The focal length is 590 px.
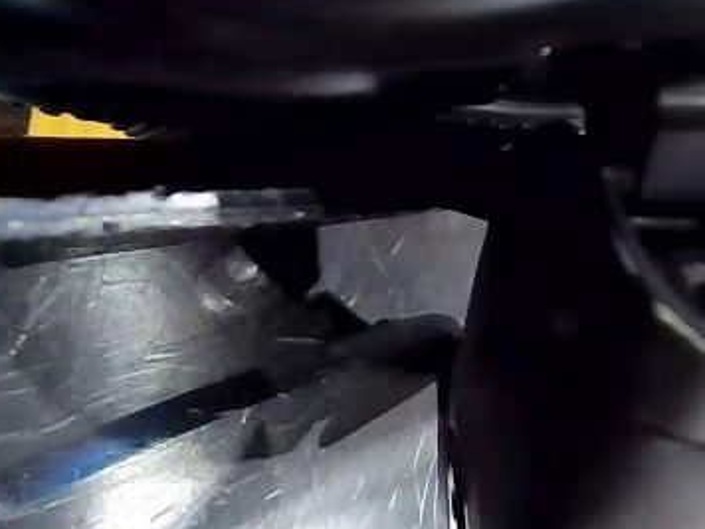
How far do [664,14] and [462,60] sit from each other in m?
0.016

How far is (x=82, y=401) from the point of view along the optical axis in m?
0.079

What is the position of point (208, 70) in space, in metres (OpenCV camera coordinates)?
(-0.013, -0.017, 0.052)

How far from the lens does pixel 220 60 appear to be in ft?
0.167

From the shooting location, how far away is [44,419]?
0.076 metres

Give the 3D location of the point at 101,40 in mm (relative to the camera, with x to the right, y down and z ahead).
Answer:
(-21, -19, 50)

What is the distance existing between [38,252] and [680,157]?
64mm

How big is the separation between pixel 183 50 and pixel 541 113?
0.117ft

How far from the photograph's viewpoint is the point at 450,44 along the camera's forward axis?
49mm

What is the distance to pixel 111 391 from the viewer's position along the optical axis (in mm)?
81

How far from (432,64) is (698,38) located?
0.022 m

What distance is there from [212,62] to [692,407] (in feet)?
0.162

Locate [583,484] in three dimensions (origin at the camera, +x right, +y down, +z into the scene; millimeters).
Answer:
(23, 22, 61)

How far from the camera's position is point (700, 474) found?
54 millimetres

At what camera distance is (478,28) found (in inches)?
1.85

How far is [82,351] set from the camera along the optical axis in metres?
0.075

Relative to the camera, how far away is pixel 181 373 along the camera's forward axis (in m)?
0.087
